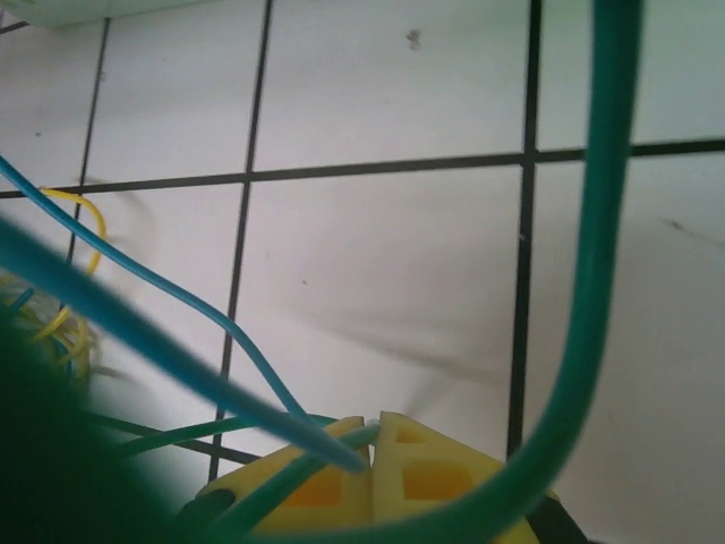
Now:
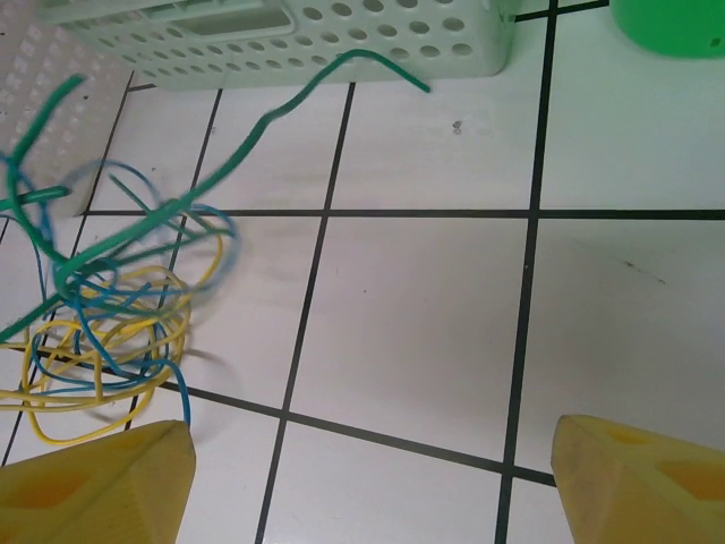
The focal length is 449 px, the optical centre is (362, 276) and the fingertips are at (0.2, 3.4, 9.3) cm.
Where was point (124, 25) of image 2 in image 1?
out of view
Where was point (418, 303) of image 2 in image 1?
[374, 296]
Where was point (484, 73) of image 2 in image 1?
out of view
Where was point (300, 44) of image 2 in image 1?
out of view
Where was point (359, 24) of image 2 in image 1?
out of view
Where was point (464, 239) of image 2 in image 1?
[431, 202]
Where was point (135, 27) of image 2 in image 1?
out of view
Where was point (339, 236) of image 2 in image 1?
[267, 208]
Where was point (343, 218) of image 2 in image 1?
[271, 182]
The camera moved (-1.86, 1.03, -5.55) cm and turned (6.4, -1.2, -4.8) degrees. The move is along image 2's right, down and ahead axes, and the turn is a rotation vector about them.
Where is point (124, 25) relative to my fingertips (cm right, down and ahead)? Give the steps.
Same point in image 1: out of view, so can't triangulate
Depth ≈ 23.2 cm
Right of the camera ≈ -12.5 cm
Down from the camera ≈ -13.2 cm
Offset = (right, down, depth) - fingertips = (-12.5, -13.2, 23.2) - (0.2, 3.4, 9.3) = (-12.7, -16.6, 13.9) cm
If I closed now, would that point be between the fingertips? no
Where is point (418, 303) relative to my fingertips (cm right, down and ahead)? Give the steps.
Same point in image 1: (374, 296)
Lens distortion: small
With the camera's turn undone = (374, 296) rotated by (-6.4, 1.2, 4.8) degrees = (380, 348)
Parallax in y = 348 - 303 = 45 px
Pixels from centre = 348 - 276 = 72 px
Depth = (focal length * move down - pixels from centre * move ahead) / parallax = (449 * 1.03 - 72 * (-5.55)) / 45 = (462.47 - (-399.6)) / 45 = 862.07 / 45 = 19.2 cm
Right of the camera = (x - centre x) * depth / focal length = (418 - 362) * 19.2 / 449 = 2.4 cm
Down from the camera = (y - centre y) * depth / focal length = (303 - 276) * 19.2 / 449 = 1.2 cm
Offset = (right, down, depth) - fingertips = (2.4, 1.2, 19.2) - (0.2, 3.4, 9.3) = (2.2, -2.2, 9.9) cm
If I closed now, would that point be between the fingertips? no
